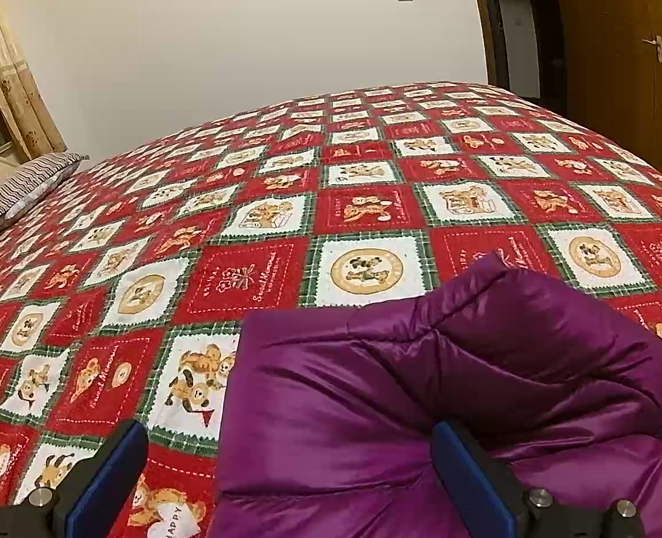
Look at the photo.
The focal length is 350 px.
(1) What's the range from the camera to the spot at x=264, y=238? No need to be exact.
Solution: About 31 cm
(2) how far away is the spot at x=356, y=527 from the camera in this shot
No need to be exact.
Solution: About 8 cm
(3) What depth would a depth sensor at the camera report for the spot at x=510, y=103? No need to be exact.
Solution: About 66 cm
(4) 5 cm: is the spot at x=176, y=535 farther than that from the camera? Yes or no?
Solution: Yes
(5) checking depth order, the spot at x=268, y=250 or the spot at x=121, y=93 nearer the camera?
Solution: The spot at x=268, y=250
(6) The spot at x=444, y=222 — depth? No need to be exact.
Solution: About 28 cm
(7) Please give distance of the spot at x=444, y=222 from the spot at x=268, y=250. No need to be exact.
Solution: About 15 cm
